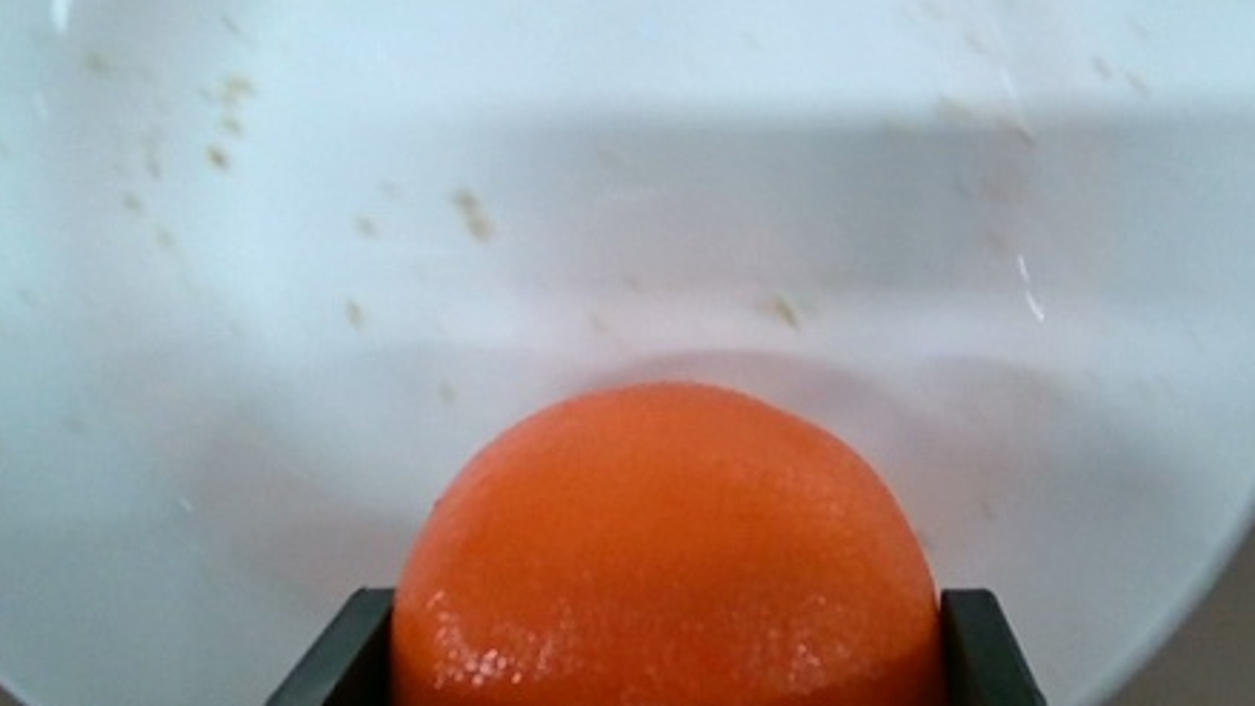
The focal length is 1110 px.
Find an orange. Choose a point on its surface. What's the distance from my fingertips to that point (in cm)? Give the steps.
Where the fingertips would meet: at (674, 631), depth ≈ 16.4 cm
Orange: at (667, 670), depth ≈ 12.5 cm
Ahead = object depth − fingertip depth = 12.5 − 16.4 = -3.9 cm
Right of the fingertips ≈ 0.2 cm
Down from the fingertips ≈ -1.1 cm
Distance = √(ahead² + right² + down²) = √((-3.9)² + 0.2² + (-1.1)²) = 4.1 cm
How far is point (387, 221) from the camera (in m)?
0.183
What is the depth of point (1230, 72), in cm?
15.5
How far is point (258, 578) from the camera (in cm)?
19.4
